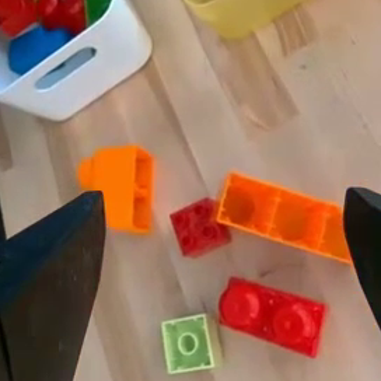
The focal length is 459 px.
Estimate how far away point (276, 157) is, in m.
0.33
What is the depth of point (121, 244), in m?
0.36
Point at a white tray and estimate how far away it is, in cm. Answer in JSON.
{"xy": [75, 70], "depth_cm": 36.5}
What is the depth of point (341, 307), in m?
0.28
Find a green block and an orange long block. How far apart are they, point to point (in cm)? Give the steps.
Green block: pixel (189, 343), depth ≈ 29.4 cm
Orange long block: pixel (284, 217), depth ≈ 27.6 cm
Gap across the image ≈ 10.2 cm
Depth gap = 29.4 - 27.6 = 1.8 cm
Straight-line distance = sqrt(gap across the image^2 + depth gap^2) = sqrt(10.2^2 + 1.8^2) = 10.4 cm
